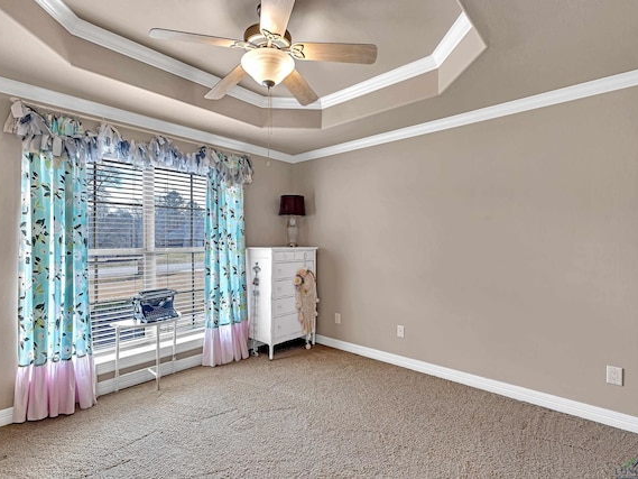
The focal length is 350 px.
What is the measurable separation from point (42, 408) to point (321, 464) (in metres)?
2.01

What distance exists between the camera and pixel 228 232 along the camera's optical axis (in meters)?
3.71

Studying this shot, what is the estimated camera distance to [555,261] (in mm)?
2737

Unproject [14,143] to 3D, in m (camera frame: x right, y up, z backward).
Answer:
(-2.15, 0.68, -2.43)

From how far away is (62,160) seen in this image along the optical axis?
101 inches

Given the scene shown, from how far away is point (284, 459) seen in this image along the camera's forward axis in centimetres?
209

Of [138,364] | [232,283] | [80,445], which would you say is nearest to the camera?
[80,445]

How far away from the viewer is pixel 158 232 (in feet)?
10.9

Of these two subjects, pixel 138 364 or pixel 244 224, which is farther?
pixel 244 224

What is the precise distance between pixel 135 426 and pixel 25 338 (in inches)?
38.8

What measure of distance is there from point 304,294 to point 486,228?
6.52 feet

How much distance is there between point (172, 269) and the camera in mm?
3425

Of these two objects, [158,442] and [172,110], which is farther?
[172,110]

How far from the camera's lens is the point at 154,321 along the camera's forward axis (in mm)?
2921

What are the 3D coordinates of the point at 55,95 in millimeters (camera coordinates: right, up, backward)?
(-1968, 1071, -2576)

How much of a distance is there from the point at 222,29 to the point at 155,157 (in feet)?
4.58

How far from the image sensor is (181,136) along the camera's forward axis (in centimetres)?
338

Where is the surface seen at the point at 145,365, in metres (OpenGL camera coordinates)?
(-1.59, -1.15, -3.18)

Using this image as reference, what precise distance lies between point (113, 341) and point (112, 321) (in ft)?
0.61

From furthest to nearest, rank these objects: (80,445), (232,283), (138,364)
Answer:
(232,283)
(138,364)
(80,445)

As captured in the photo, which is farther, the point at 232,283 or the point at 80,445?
the point at 232,283

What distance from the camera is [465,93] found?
8.92 feet

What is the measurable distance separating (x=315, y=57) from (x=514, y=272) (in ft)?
7.42
